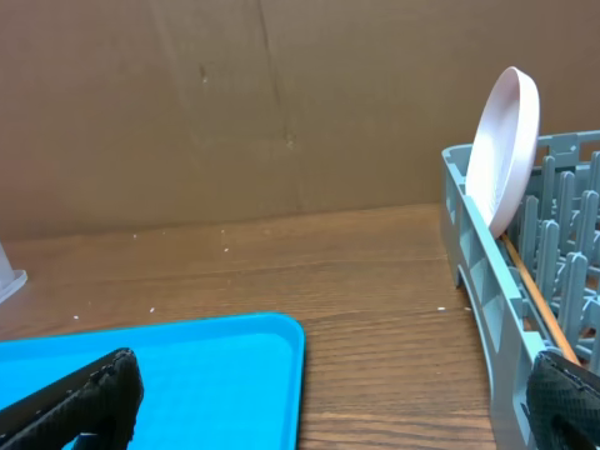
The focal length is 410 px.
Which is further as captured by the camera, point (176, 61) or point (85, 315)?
point (176, 61)

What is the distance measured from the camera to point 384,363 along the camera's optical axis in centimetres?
33.6

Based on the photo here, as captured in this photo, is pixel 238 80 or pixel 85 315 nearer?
pixel 85 315

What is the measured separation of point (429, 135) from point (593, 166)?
8.32 inches

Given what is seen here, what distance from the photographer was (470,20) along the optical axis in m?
0.496

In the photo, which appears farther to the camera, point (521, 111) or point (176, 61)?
point (176, 61)

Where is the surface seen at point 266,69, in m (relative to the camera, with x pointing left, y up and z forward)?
(0.045, 0.217, 0.568)

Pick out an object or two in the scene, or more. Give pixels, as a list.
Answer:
- thin wooden stick [536,298]

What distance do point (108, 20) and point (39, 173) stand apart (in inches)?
11.72

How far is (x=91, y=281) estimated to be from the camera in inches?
22.98

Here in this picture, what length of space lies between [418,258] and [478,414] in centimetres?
22.1

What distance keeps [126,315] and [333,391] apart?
279 mm

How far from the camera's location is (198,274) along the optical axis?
543mm

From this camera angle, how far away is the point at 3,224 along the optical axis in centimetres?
78.7

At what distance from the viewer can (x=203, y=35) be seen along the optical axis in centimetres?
56.4

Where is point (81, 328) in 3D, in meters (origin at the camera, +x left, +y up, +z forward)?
(0.245, -0.117, 0.477)

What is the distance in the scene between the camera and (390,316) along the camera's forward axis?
38.8 cm

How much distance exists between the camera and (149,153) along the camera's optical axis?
66.0cm
